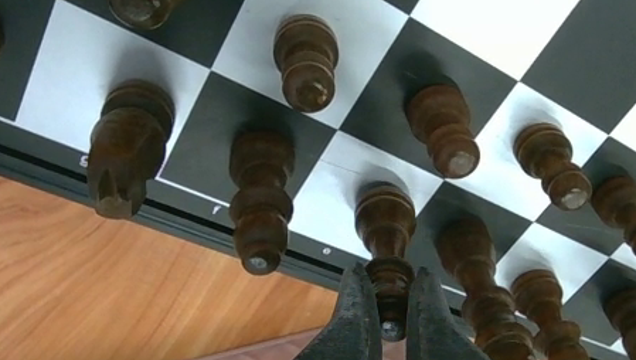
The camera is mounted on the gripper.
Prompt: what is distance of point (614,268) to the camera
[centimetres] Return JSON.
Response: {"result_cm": 20.1}

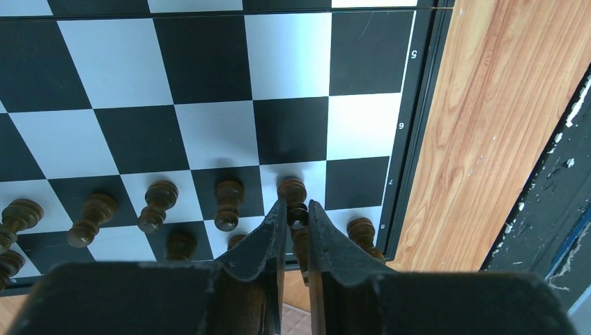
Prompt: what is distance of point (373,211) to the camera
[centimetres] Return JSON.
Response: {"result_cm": 18.5}

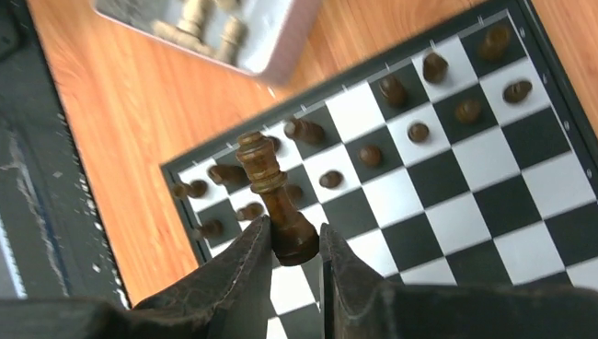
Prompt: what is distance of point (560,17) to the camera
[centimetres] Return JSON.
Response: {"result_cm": 28.0}

